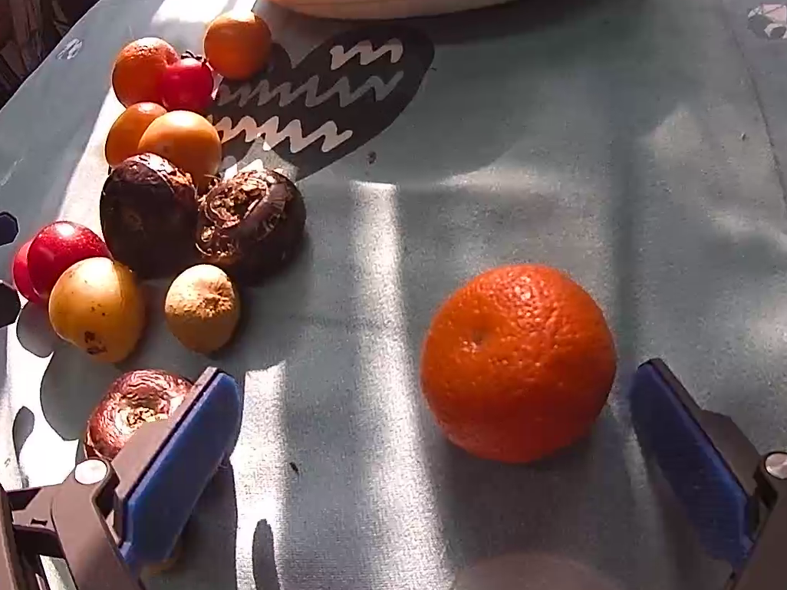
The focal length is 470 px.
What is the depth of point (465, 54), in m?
0.20
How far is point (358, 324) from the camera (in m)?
0.14
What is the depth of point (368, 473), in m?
0.11
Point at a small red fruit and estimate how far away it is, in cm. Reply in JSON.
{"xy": [185, 87], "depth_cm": 21.6}
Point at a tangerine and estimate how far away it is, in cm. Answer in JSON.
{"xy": [518, 353], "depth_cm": 8.9}
